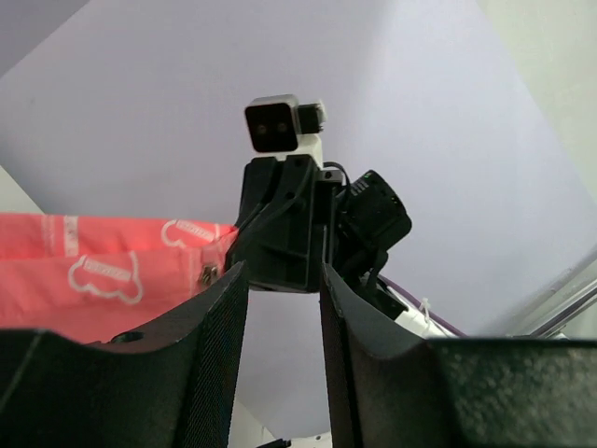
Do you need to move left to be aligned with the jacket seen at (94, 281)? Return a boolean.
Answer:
True
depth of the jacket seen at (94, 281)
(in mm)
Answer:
Depth: 176 mm.
